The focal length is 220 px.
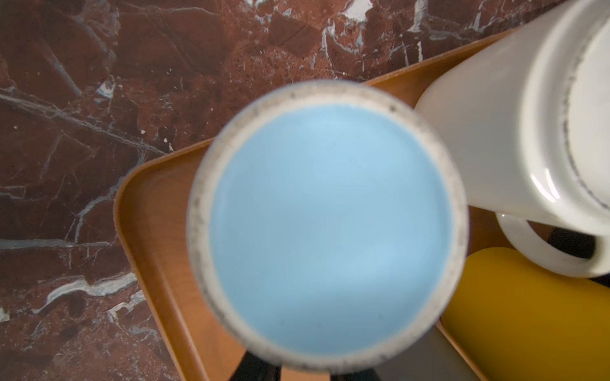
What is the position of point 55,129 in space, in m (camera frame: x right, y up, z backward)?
(-0.168, 0.038, -0.144)

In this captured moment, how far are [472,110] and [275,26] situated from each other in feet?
0.405

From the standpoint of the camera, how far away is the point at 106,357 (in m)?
0.166

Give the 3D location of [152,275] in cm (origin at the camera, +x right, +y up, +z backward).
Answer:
(-10.7, -5.6, -15.1)

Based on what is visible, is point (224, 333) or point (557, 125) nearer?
point (557, 125)

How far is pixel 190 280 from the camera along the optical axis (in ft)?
0.513

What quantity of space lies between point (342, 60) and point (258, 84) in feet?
0.191

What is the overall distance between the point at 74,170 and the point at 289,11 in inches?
6.95

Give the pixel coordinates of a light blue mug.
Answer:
(330, 228)

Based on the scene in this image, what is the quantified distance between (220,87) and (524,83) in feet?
0.495

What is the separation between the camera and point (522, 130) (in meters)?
0.073

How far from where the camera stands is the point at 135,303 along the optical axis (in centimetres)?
16.1

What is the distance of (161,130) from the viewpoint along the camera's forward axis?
5.75 inches

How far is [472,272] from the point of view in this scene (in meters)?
0.145

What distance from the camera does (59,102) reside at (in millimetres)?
142

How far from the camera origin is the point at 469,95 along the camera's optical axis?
0.095 metres

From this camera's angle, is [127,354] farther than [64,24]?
Yes

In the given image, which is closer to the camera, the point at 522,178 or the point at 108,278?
the point at 522,178
